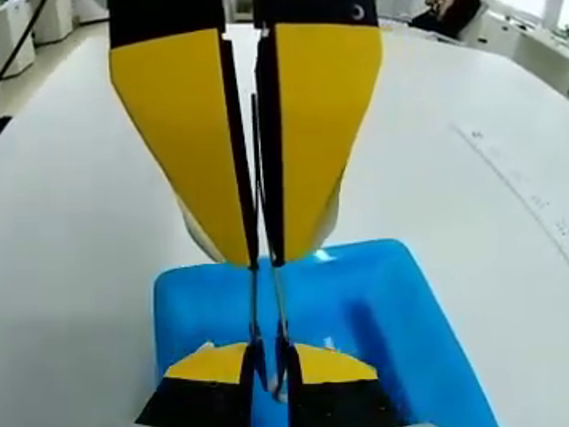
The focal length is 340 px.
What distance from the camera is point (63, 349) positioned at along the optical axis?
0.504 feet

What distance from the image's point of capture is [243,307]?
0.555ft

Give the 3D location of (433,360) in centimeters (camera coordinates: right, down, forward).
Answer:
(7.0, 7.0, 13.7)

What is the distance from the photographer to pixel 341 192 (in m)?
0.275

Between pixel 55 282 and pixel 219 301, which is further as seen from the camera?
pixel 55 282

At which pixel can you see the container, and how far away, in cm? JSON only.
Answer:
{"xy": [401, 315], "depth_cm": 16.5}

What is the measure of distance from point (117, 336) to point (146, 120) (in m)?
0.157

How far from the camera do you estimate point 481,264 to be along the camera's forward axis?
0.746 feet

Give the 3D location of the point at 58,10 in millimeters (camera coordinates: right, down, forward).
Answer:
(-2624, -2322, 2745)

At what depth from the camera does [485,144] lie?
1.191 feet

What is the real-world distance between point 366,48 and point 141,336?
0.587 ft

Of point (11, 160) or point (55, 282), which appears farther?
point (11, 160)

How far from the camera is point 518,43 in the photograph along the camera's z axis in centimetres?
203.8

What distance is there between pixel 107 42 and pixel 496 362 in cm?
76.6

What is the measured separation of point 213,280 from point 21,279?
0.502 feet

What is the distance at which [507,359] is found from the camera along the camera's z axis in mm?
170

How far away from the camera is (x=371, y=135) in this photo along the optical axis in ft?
1.135
